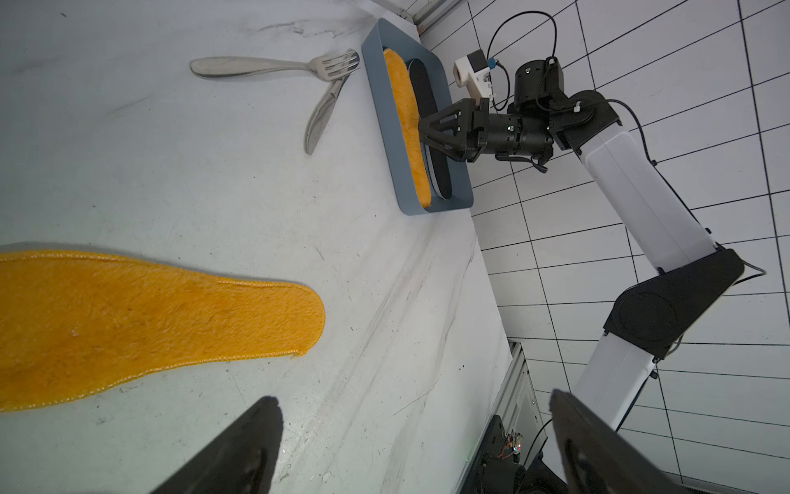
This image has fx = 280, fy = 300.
### For a person standing opposite the camera and facing it, which side of the knife at pixel x=322, y=112 is the orange insole at pixel x=105, y=320 on from their point of view, left or right?
Right.

### For a person standing opposite the camera and facing it, which side of the orange insole at pixel x=105, y=320 is the knife at pixel x=322, y=112 on from their point of view, right or left?
Left.

### Assuming identical actual sizes, which would cover more pixels: the metal utensil at pixel x=333, y=67 or the orange insole at pixel x=105, y=320?
The orange insole.

